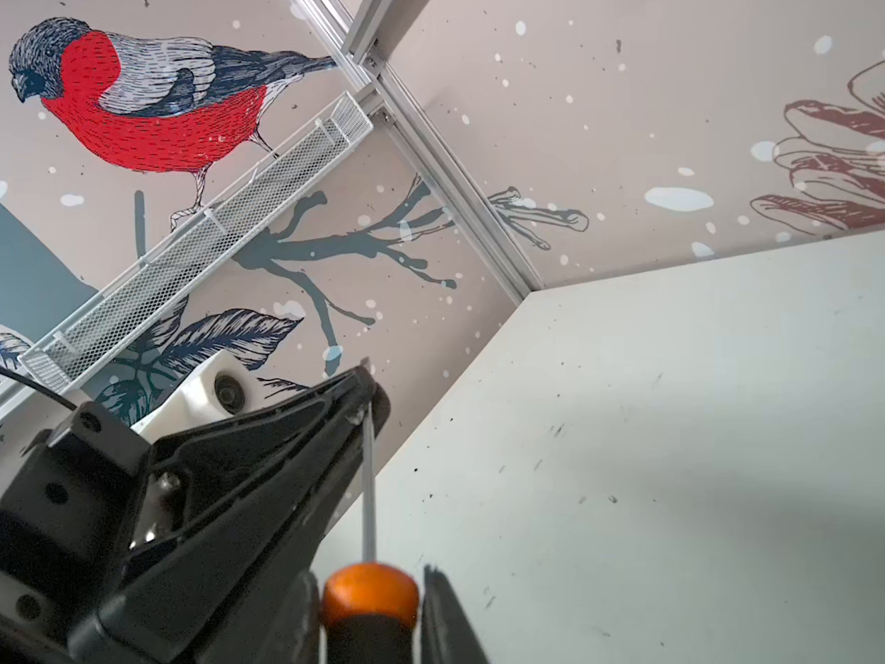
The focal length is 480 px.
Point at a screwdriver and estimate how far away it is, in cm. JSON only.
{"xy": [368, 611], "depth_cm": 8.1}
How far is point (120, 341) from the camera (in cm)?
53.8
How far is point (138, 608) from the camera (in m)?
0.10
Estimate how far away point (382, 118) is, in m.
0.70
